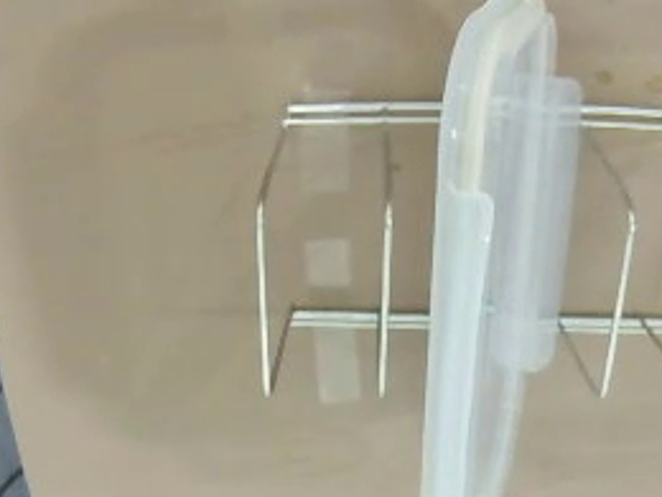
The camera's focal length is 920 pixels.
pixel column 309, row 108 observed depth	35.8 cm
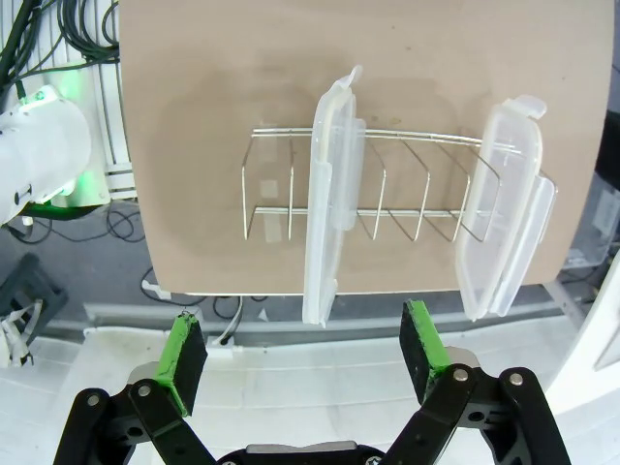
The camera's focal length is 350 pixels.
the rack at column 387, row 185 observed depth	37.9 cm
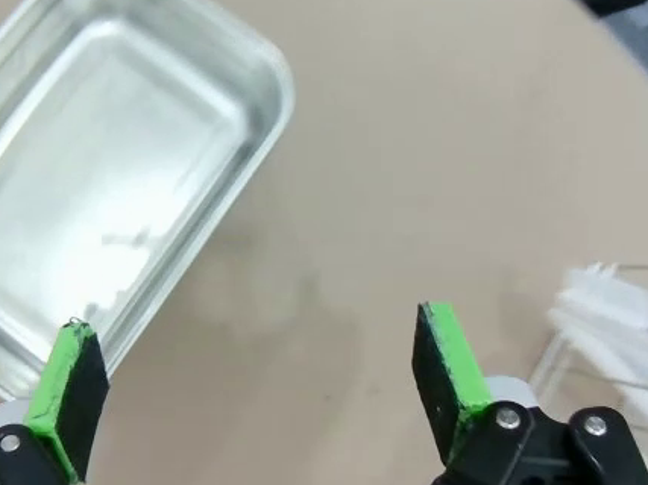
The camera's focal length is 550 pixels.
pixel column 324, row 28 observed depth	29.8 cm
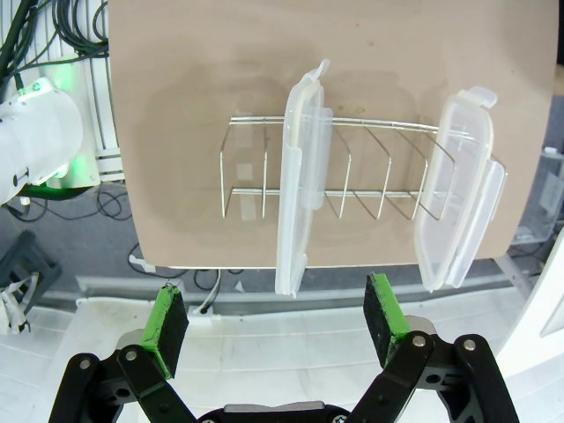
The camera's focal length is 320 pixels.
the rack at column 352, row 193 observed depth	39.3 cm
